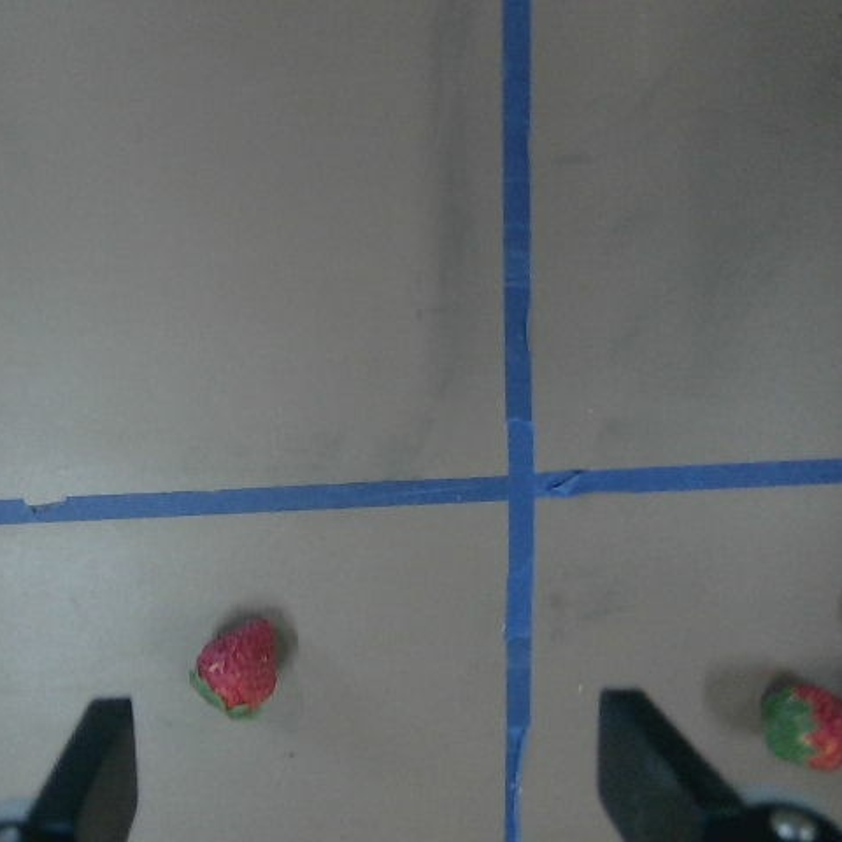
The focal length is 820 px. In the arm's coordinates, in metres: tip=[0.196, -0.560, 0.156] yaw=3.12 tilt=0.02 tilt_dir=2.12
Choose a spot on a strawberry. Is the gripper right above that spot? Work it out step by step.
Strawberry: at (237, 667)
Spot straight below the gripper: (331, 524)
Error right in the picture ≈ -0.036 m
Error up in the picture ≈ -0.047 m
Picture right, in the arm's axes = (cos(yaw), sin(yaw)) = (cos(3.12), sin(3.12)) = (-1.000, 0.022)
Picture up, in the arm's axes = (-sin(yaw), cos(yaw)) = (-0.022, -1.000)
Move = error right × picture right + error up × picture up = -0.036 × (-1.000, 0.022) + (-0.047) × (-0.022, -1.000) = (0.037, 0.046) m
Goal = tip + move = (0.196, -0.560) + (0.037, 0.046) = (0.233, -0.514) m
Length of the move = √(0.037² + 0.046²) = 0.059 m
Lined up (within 0.02 m)? 0.059 ≥ 0.02, so no
